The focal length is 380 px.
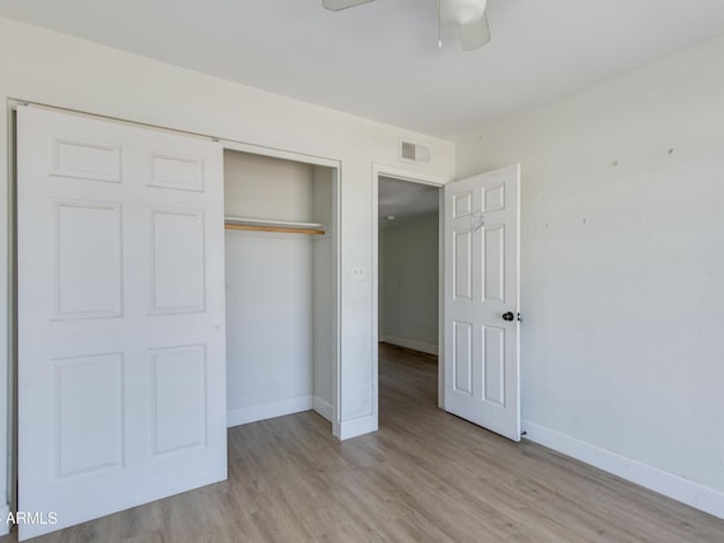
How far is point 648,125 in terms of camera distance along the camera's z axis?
2.30 meters

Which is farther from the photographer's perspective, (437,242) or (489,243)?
(437,242)

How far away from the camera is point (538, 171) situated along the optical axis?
293 cm

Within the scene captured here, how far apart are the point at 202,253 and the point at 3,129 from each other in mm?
1088

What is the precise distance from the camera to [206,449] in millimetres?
2406

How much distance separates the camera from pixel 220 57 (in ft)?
7.46

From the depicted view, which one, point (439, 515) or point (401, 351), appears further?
point (401, 351)

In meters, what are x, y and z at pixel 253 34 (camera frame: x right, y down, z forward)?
(-0.57, -1.25, 2.05)

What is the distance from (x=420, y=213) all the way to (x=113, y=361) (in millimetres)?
5027

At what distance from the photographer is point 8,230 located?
197 centimetres

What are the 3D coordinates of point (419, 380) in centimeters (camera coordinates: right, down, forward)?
(72, 137, 478)

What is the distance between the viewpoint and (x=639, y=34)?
199 cm

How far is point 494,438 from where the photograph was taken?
3.01 meters

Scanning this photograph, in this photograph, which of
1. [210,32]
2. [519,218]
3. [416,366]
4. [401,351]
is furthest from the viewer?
[401,351]

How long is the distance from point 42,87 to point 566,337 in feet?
11.5

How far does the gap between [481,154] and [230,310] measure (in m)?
2.59

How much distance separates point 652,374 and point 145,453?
9.90ft

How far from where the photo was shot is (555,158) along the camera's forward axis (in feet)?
9.23

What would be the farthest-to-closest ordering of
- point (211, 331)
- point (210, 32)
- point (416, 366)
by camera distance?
1. point (416, 366)
2. point (211, 331)
3. point (210, 32)

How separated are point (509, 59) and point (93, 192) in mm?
2440

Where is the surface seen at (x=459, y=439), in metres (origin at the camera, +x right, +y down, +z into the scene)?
(0.78, 1.32, 3.01)

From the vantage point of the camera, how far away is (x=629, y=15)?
1.84 metres
